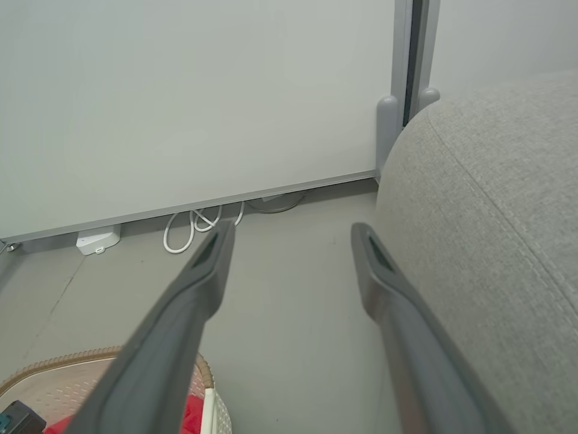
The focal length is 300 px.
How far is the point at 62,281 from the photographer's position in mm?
666

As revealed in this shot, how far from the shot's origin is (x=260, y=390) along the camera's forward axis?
1.424 ft

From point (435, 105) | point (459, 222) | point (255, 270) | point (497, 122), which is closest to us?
point (459, 222)

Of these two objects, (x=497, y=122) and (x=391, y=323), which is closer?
(x=391, y=323)

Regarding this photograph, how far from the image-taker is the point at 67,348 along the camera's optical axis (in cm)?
53.6

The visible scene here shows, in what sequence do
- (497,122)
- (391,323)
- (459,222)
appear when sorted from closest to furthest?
(391,323) → (459,222) → (497,122)

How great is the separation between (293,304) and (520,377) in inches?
16.39

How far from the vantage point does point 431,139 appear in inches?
10.25

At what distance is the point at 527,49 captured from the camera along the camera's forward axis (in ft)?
1.622

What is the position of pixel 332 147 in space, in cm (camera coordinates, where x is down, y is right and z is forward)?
(-14.4, 8.9, 60.3)

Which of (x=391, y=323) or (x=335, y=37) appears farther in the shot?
(x=335, y=37)

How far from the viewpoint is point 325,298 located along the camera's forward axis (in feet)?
1.737

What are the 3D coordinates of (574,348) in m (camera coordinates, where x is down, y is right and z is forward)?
(0.057, 0.124, 0.119)

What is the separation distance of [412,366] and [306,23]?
512mm

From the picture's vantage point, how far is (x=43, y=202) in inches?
24.82

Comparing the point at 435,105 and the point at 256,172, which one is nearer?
the point at 435,105

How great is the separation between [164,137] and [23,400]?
0.440 m

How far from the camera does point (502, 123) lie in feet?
0.722

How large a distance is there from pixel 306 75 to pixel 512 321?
1.551 ft

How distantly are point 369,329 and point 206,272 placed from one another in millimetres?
452

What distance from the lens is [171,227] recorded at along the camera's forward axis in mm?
738

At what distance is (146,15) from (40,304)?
619 mm

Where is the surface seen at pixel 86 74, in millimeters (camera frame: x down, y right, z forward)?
(-233, -331, 471)
